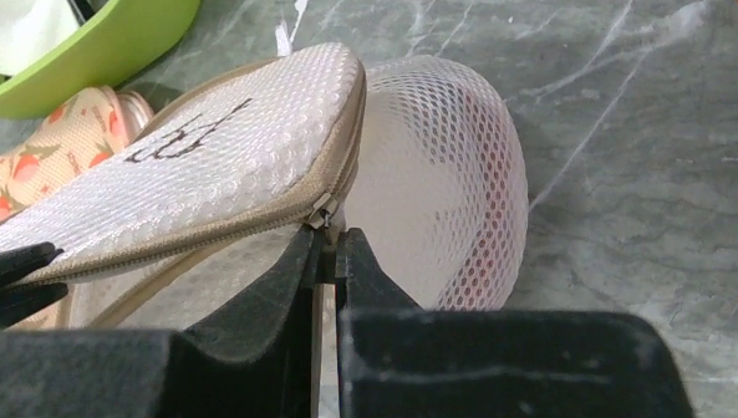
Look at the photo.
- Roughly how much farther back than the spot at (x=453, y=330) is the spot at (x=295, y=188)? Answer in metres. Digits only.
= 0.104
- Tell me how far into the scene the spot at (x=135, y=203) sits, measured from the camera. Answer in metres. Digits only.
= 0.142
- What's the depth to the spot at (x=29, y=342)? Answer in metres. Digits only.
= 0.035
